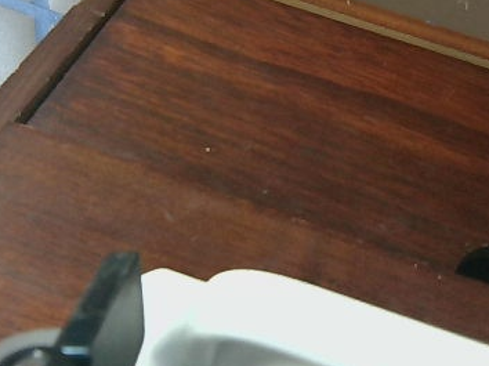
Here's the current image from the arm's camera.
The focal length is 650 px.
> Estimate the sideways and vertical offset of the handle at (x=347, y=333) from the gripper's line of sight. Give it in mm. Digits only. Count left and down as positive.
[-4, +24]
